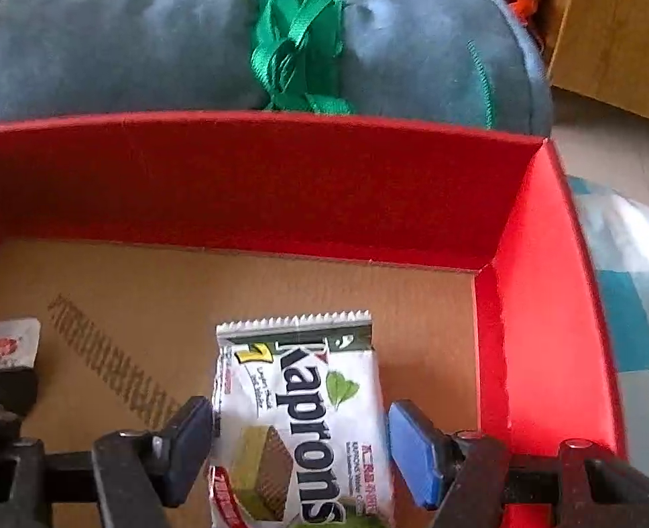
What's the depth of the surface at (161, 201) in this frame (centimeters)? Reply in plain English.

In camera coordinates, the surface at (161, 201) has a depth of 21.2 centimeters.

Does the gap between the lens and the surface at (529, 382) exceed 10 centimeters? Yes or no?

yes

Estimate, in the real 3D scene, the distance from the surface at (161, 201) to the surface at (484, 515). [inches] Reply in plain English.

As the crow flies, the surface at (161, 201) to the surface at (484, 515) is 7.4 inches.

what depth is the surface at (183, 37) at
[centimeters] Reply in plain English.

The distance from the camera to the surface at (183, 37) is 24.1 centimeters.

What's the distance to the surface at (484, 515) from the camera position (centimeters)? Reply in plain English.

The distance from the camera to the surface at (484, 515) is 6.5 centimeters.

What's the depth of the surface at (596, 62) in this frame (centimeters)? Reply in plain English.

The camera is separated from the surface at (596, 62) by 58.7 centimeters.

